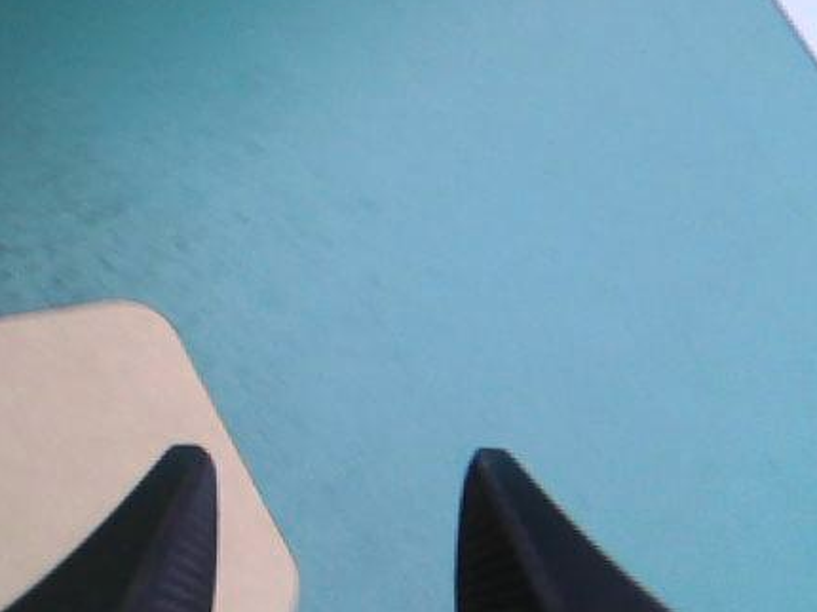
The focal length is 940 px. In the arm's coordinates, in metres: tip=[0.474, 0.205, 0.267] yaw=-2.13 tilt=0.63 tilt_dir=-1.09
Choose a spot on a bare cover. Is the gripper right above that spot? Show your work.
Bare cover: at (46, 445)
Spot straight below the gripper: (121, 459)
Offset right in the picture ≈ -0.023 m
Offset up in the picture ≈ 0.005 m
Picture right, in the arm's axes = (cos(yaw), sin(yaw)) = (cos(-2.13), sin(-2.13)) = (-0.531, -0.848)
Picture up, in the arm's axes = (-sin(yaw), cos(yaw)) = (0.848, -0.531)
Move = offset right × picture right + offset up × picture up = -0.023 × (-0.531, -0.848) + 0.005 × (0.848, -0.531) = (0.016, 0.017) m
Goal = tip + move = (0.474, 0.205) + (0.016, 0.017) = (0.490, 0.222) m
Length of the move = √(0.016² + 0.017²) = 0.023 m
Lined up (within 0.02 m)? 0.023 ≥ 0.02, so no
